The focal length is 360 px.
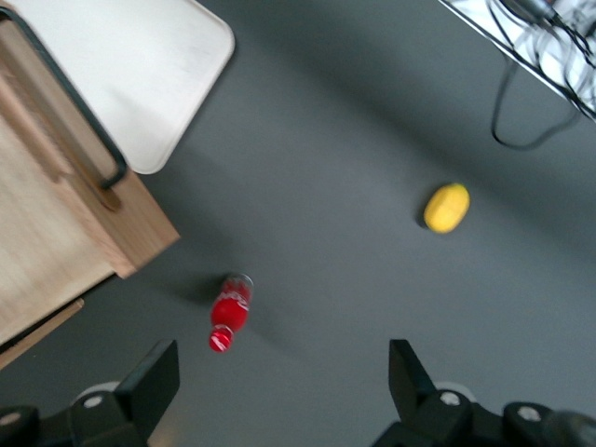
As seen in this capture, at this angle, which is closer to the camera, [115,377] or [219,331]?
[219,331]

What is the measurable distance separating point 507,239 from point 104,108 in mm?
716

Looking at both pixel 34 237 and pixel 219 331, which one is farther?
pixel 219 331

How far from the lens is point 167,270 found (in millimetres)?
618

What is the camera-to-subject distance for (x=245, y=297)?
1.840 feet

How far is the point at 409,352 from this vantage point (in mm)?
125

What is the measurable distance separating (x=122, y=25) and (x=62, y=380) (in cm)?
61.9

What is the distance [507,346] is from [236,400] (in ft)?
1.756

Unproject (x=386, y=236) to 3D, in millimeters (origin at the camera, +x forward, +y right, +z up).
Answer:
(630, 146, -22)

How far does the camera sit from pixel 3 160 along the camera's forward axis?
1.150ft

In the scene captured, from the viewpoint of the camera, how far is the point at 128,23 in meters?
0.531

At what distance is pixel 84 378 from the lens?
65.1cm

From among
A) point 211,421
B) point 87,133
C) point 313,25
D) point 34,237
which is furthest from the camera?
point 211,421

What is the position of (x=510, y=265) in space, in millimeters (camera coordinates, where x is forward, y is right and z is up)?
(658, 385, -78)

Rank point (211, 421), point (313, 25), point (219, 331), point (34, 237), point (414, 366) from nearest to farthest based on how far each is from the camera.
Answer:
point (414, 366) < point (34, 237) < point (219, 331) < point (313, 25) < point (211, 421)

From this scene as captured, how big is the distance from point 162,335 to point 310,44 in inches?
21.88

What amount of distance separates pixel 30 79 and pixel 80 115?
0.140 ft

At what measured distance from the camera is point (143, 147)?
0.570 metres

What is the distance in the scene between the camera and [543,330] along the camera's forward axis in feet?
2.270

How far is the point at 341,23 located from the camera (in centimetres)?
55.0

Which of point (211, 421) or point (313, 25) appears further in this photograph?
point (211, 421)

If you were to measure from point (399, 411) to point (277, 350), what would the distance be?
0.574 meters

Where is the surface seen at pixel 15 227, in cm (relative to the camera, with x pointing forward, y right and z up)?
(36.1, -29.2, -0.4)
